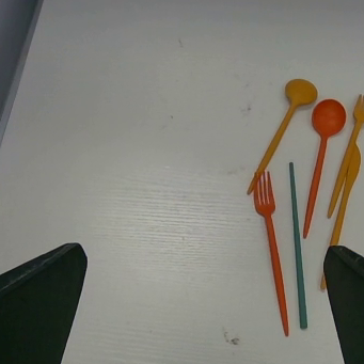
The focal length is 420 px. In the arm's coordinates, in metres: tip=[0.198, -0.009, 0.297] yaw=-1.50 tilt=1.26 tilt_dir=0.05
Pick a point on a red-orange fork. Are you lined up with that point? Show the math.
Red-orange fork: at (274, 252)
Going straight down, the gripper lands at: (199, 329)
Error right in the image ≈ 0.079 m
Error up in the image ≈ 0.080 m
Image right, in the arm's axes = (cos(yaw), sin(yaw)) = (cos(-1.50), sin(-1.50)) = (0.071, -0.997)
Image up, in the arm's axes = (-sin(yaw), cos(yaw)) = (0.997, 0.071)
Move = error right × image right + error up × image up = 0.079 × (0.071, -0.997) + 0.080 × (0.997, 0.071) = (0.085, -0.073) m
New position = tip + move = (0.198, -0.009) + (0.085, -0.073) = (0.283, -0.082) m
Length of the move = √(0.085² + (-0.073)²) = 0.112 m
Lined up (within 0.02 m)? 0.112 ≥ 0.02, so no
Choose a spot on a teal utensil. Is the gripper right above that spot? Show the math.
Teal utensil: at (297, 242)
Going straight down, the gripper lands at: (199, 329)
Error right in the image ≈ 0.104 m
Error up in the image ≈ 0.091 m
Image right, in the arm's axes = (cos(yaw), sin(yaw)) = (cos(-1.50), sin(-1.50)) = (0.071, -0.997)
Image up, in the arm's axes = (-sin(yaw), cos(yaw)) = (0.997, 0.071)
Move = error right × image right + error up × image up = 0.104 × (0.071, -0.997) + 0.091 × (0.997, 0.071) = (0.098, -0.097) m
New position = tip + move = (0.198, -0.009) + (0.098, -0.097) = (0.296, -0.106) m
Length of the move = √(0.098² + (-0.097)²) = 0.138 m
Lined up (within 0.02 m)? 0.138 ≥ 0.02, so no
